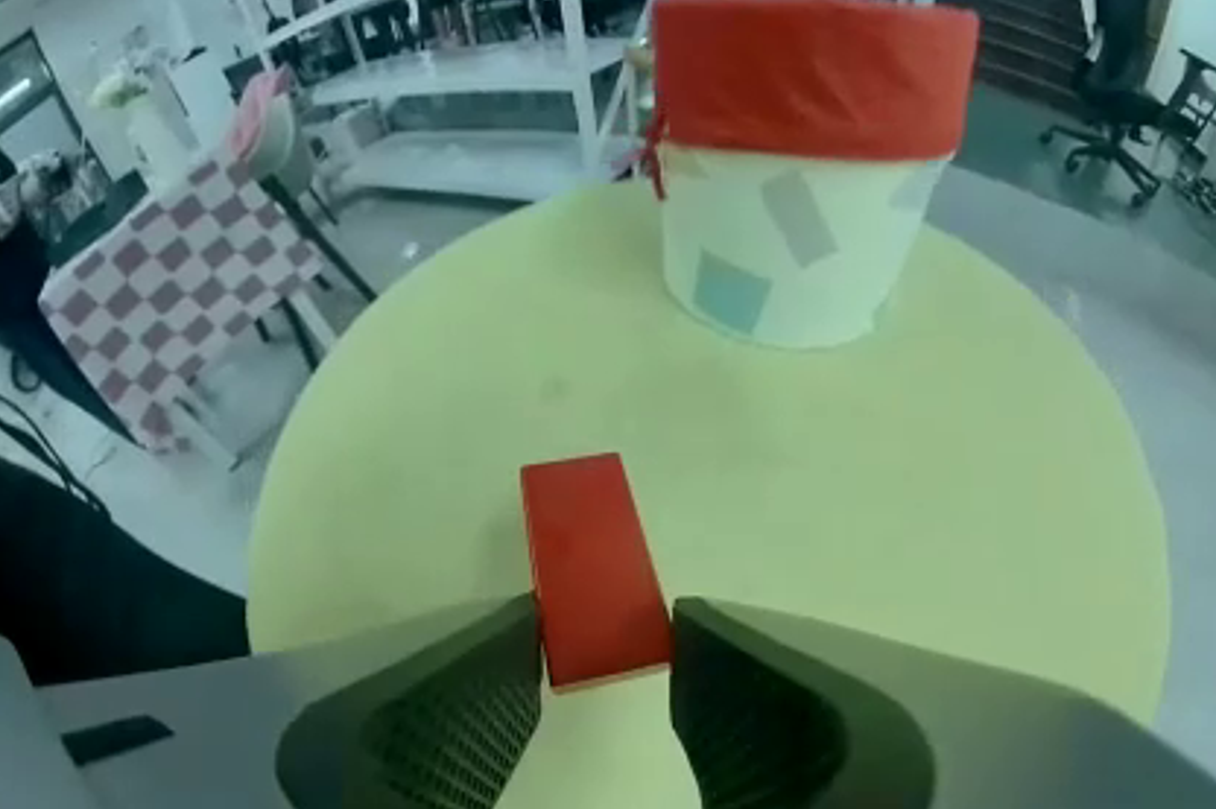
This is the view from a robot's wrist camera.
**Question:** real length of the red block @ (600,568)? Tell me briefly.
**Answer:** The span of the red block @ (600,568) along its longest direction is 66 millimetres.

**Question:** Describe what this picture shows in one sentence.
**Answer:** A gripper is positioned around a red rectangular block over a round yellow-green table, with a fabric-style container behind it and a room with shelves and chairs in the background.

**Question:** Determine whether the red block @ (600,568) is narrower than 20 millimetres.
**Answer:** Nope.

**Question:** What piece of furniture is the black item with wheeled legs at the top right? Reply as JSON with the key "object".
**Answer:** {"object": "office chair"}

